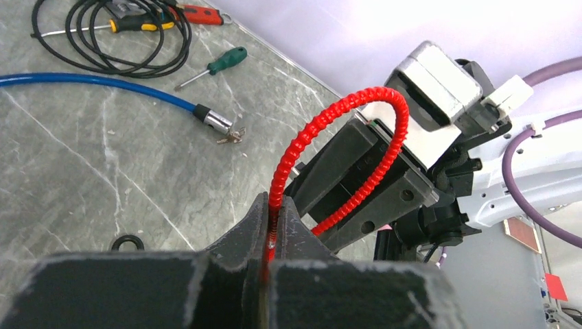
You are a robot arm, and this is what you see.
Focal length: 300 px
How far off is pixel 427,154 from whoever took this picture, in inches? 7.7 inches.
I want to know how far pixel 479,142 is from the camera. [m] 0.245 meters.
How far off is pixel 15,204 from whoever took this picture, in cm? 31.2 centimeters.
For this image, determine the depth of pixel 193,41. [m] 0.526 meters.
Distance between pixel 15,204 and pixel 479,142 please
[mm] 460 millimeters.
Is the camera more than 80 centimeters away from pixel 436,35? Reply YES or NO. NO.
